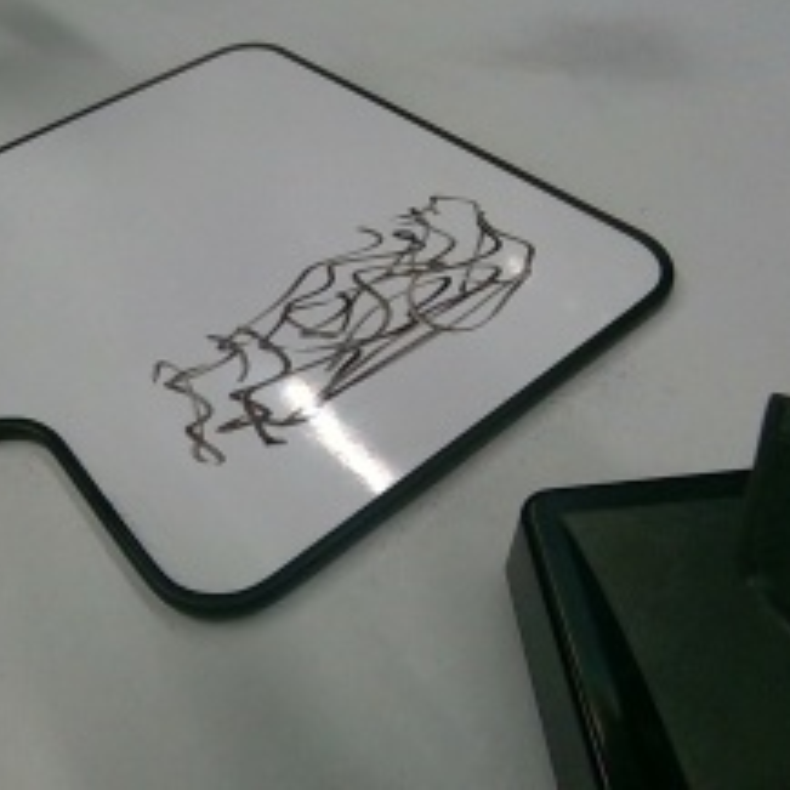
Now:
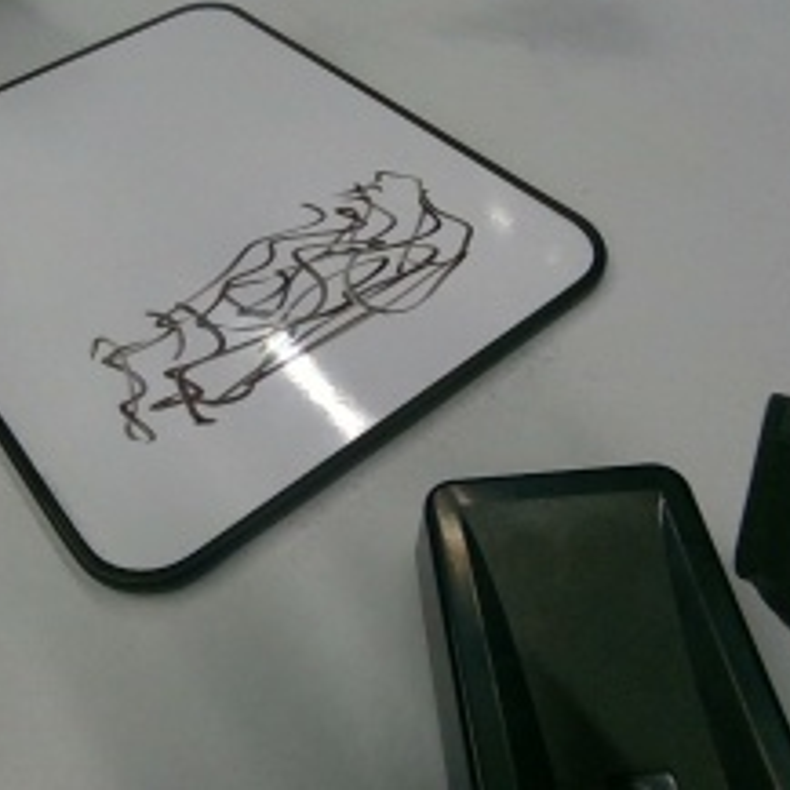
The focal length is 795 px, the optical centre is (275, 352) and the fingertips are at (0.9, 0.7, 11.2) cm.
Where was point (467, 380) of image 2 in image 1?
[541, 396]
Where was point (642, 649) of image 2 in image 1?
[773, 658]
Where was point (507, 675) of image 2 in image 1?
[628, 687]
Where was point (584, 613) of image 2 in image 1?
[705, 622]
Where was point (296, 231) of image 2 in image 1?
[356, 253]
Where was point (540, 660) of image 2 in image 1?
[663, 672]
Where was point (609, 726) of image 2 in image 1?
[746, 738]
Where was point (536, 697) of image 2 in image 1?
[663, 709]
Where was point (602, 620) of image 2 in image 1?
[726, 629]
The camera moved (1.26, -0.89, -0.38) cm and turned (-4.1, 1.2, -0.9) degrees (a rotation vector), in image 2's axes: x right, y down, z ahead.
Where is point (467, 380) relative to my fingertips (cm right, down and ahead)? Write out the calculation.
Match in image 1: (541, 396)
Lens distortion: small
With the camera's turn undone = (541, 396) rotated by (4.1, -1.2, 0.9) degrees = (522, 343)
Parallax in x = 522 − 467 = 55 px
Pixels from centre = 522 − 275 = 247 px
Depth = (focal length × move right − pixels from centre × move ahead) / parallax = (795 × 1.26 − 247 × (-0.38)) / 55 = (1001.7 − (-93.86)) / 55 = 1095.56 / 55 = 19.9 cm
Right of the camera = (x − centre x) × depth / focal length = (467 − 275) × 19.9 / 795 = 4.8 cm
Down from the camera = (y − centre y) × depth / focal length = (380 − 352) × 19.9 / 795 = 0.7 cm
Offset = (right, down, depth) − fingertips = (4.8, 0.7, 19.9) − (0.9, 0.7, 11.2) = (3.9, 0.0, 8.7) cm
Between the fingers? no
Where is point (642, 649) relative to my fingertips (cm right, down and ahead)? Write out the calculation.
Match in image 1: (773, 658)
Lens distortion: small
With the camera's turn undone = (773, 658) rotated by (4.1, -1.2, 0.9) degrees = (734, 598)
Parallax in x = 734 − 642 = 92 px
Pixels from centre = 734 − 275 = 459 px
Depth = (focal length × move right − pixels from centre × move ahead) / parallax = (795 × 1.26 − 459 × (-0.38)) / 92 = (1001.7 − (-174.42)) / 92 = 1176.12 / 92 = 12.8 cm
Right of the camera = (x − centre x) × depth / focal length = (642 − 275) × 12.8 / 795 = 5.9 cm
Down from the camera = (y − centre y) × depth / focal length = (649 − 352) × 12.8 / 795 = 4.8 cm
Offset = (right, down, depth) − fingertips = (5.9, 4.8, 12.8) − (0.9, 0.7, 11.2) = (5.0, 4.1, 1.6) cm
Between the fingers? no
